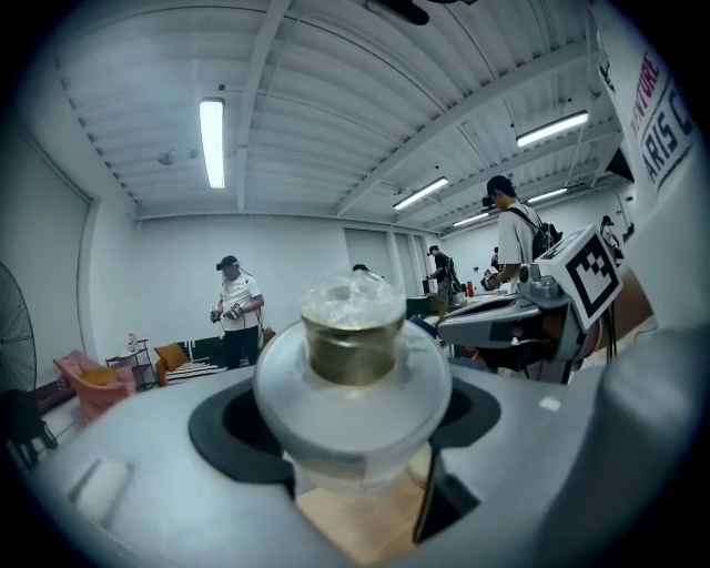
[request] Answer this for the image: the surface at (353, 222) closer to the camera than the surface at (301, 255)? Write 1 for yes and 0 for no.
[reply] 0
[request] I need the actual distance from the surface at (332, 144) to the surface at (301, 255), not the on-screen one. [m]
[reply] 2.03m
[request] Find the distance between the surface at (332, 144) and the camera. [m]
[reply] 1.77m
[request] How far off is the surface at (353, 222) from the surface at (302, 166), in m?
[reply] 2.12m
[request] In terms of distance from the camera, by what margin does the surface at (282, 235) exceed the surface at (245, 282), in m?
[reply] 1.36m
